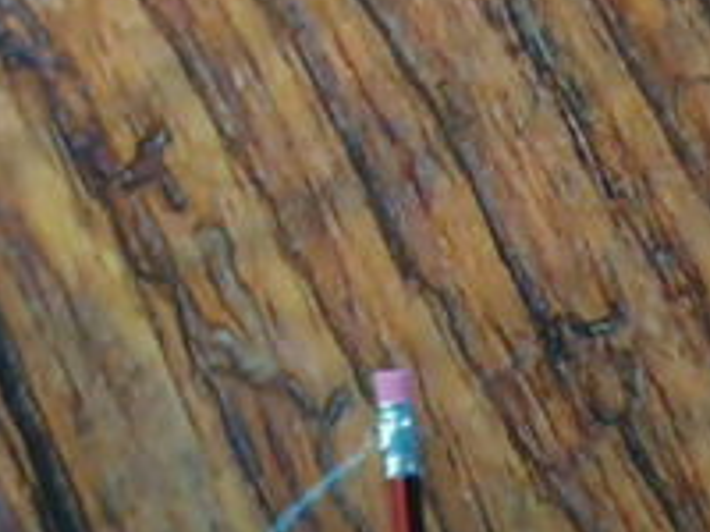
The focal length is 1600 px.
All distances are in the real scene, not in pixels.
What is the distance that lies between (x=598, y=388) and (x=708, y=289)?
3.2cm

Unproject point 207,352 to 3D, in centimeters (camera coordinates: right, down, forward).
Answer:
(-3.2, 1.9, 35.7)

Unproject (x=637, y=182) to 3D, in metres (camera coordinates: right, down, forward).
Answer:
(0.062, -0.018, 0.346)

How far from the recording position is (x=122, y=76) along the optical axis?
0.360m

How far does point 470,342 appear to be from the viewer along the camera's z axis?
0.351m

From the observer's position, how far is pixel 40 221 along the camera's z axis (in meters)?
0.362

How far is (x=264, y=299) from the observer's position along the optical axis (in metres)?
0.356

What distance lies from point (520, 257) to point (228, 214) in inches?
2.55

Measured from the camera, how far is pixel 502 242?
1.148ft

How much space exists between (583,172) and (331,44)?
0.062 meters

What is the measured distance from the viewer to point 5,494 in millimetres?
363

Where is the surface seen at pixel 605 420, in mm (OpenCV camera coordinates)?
(55, 34, 347)

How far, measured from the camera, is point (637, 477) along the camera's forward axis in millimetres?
346

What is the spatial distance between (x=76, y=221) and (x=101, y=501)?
6.2 centimetres

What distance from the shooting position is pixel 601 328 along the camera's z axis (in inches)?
13.66

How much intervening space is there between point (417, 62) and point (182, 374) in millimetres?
86

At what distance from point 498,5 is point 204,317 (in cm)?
9.5

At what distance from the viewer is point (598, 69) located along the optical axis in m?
0.348
